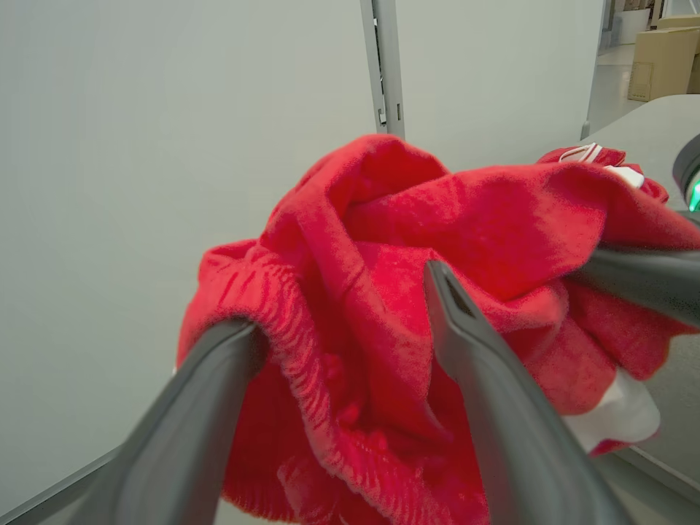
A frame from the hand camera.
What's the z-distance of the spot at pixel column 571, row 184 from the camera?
Close to 10.8 cm.
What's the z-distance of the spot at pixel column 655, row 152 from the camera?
Close to 65.7 cm.
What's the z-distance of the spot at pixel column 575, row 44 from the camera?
Close to 107.8 cm.
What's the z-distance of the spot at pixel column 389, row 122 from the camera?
Close to 76.5 cm.
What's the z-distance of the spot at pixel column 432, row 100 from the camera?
Close to 80.9 cm.
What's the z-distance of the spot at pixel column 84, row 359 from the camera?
Close to 54.1 cm.
